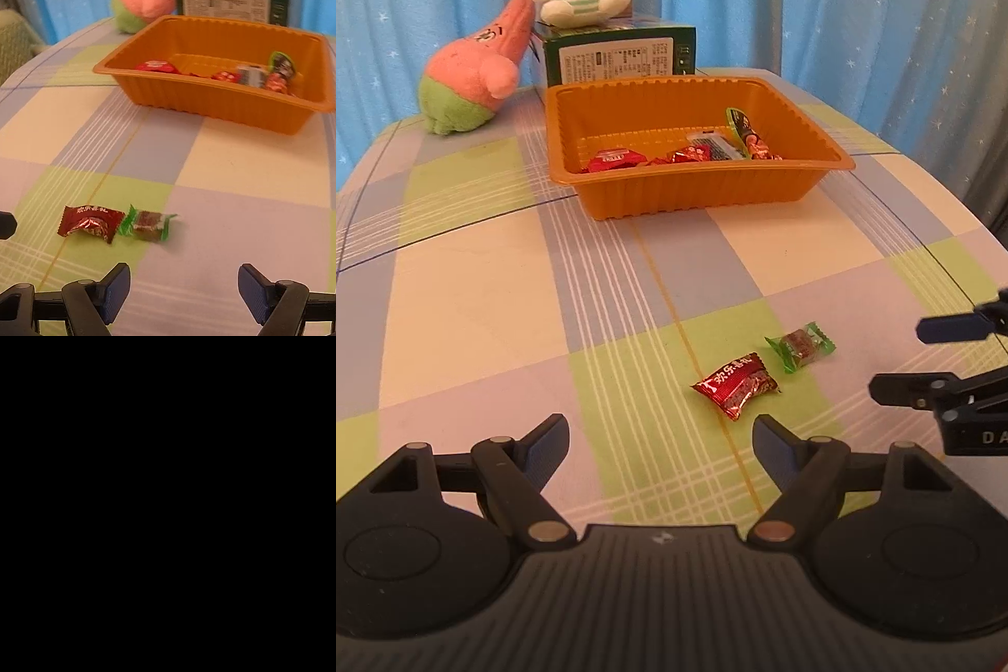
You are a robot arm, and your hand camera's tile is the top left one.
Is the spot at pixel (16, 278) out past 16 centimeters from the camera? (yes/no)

Yes

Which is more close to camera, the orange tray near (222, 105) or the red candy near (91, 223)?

The red candy

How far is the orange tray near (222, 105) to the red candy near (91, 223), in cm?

About 18.6 centimeters

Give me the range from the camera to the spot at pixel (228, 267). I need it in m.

About 0.199 meters

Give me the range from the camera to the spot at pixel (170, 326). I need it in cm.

About 17.1 centimeters

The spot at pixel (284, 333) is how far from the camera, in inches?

About 2.3 inches

